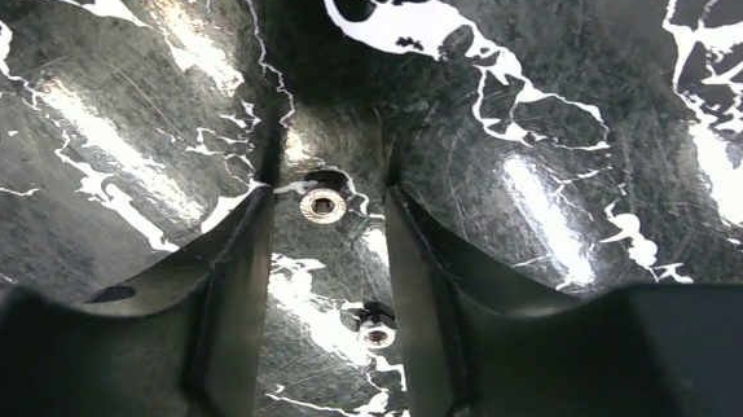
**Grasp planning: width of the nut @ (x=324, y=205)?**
1.3 centimetres

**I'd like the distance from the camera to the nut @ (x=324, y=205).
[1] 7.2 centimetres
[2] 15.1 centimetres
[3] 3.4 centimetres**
2

